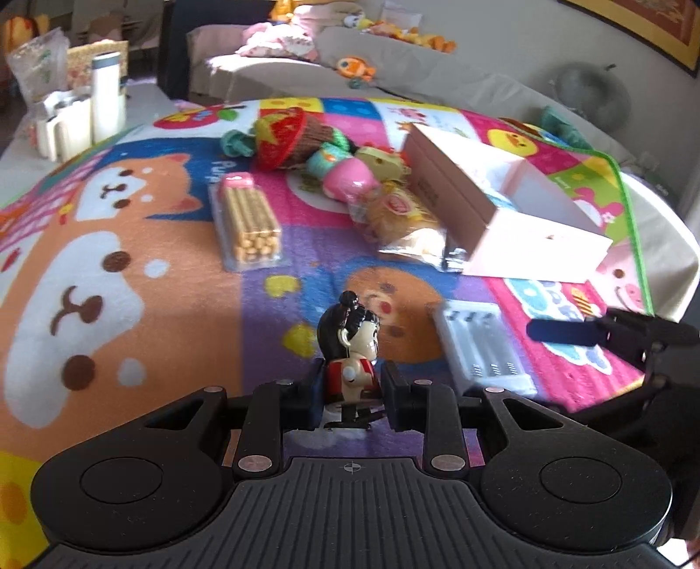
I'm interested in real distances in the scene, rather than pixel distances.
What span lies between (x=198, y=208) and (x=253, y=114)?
24.7 centimetres

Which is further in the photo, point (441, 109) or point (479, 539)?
point (441, 109)

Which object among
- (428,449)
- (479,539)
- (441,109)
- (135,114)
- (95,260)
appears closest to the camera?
(479,539)

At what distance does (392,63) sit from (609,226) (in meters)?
1.332

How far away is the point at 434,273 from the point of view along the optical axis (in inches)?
10.11

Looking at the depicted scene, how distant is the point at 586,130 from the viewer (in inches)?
32.27

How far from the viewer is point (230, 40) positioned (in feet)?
4.884

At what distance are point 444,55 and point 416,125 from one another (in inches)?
45.81

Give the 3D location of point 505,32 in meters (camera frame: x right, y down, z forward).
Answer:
(0.686, -1.153, 1.013)

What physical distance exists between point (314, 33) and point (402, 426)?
2.130 metres

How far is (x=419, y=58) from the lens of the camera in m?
1.189

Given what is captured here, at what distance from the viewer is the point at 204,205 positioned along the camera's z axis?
0.245 meters

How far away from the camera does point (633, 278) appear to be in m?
0.336

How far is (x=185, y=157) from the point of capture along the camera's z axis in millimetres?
297

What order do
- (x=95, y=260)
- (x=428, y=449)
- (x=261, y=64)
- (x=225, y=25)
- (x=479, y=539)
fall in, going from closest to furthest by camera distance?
(x=479, y=539) < (x=428, y=449) < (x=95, y=260) < (x=261, y=64) < (x=225, y=25)

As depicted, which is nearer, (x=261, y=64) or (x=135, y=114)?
(x=135, y=114)

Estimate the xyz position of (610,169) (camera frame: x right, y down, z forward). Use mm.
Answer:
(463, -214, 423)

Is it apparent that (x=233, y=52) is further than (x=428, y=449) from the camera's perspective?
Yes

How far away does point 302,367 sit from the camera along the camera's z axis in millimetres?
167

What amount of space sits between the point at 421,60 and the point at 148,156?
1.363m

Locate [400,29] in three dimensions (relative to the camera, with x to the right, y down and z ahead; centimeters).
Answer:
(25.4, -136.4, 131.6)

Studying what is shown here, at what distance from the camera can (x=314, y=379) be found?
0.371 feet

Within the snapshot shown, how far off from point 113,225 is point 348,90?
1242mm
